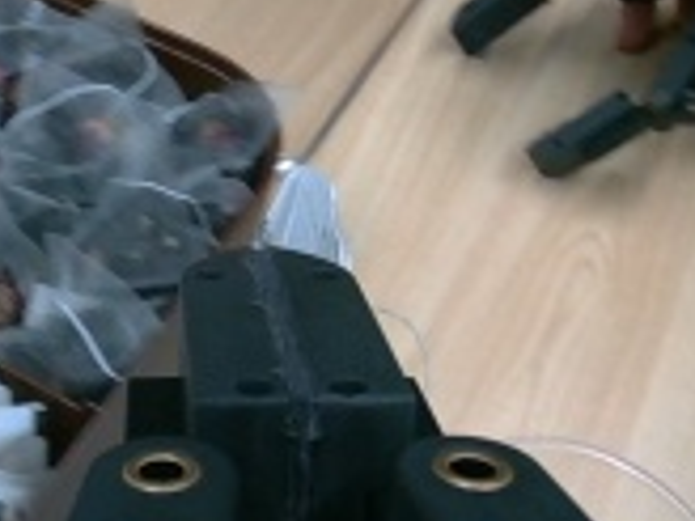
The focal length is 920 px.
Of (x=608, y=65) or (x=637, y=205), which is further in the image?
(x=608, y=65)

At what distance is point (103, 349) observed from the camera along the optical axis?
0.765ft

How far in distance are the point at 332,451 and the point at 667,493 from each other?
258 millimetres

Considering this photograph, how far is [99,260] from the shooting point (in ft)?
0.822

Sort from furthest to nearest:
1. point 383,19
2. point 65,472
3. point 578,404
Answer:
point 383,19
point 578,404
point 65,472

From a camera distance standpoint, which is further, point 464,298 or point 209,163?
point 464,298

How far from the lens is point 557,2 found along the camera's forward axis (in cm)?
45.9

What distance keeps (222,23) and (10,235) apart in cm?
19.6

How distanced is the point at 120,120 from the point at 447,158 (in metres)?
0.153

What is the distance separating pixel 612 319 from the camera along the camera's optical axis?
0.355 meters

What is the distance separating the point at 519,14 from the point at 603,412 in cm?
17.6

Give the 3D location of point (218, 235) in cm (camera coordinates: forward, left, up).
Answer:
(26.3, 3.7, 0.7)

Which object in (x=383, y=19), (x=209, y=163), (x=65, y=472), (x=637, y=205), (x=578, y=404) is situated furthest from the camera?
(x=383, y=19)

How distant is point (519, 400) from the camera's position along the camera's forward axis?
1.066 feet

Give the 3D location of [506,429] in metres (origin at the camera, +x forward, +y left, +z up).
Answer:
(0.317, -0.052, -0.057)

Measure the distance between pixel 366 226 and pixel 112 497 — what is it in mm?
287

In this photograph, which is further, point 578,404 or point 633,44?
point 633,44

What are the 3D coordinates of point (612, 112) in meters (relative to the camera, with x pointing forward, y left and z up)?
(0.366, -0.095, 0.053)

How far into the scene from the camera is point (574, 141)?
14.38 inches

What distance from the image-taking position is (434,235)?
14.21 inches

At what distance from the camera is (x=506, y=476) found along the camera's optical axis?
80mm

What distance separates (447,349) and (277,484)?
0.813ft

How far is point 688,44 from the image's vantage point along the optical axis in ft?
1.184
